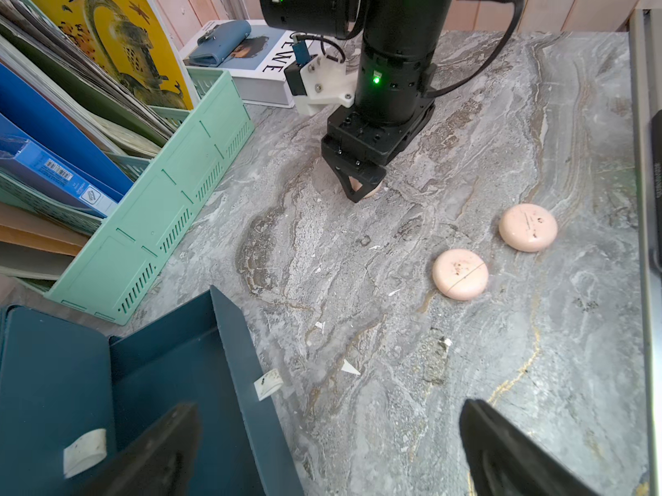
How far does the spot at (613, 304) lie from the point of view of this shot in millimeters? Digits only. 244
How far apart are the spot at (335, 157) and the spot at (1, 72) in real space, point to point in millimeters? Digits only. 272
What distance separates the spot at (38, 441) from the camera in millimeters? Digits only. 147
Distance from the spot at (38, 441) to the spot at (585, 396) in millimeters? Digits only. 366
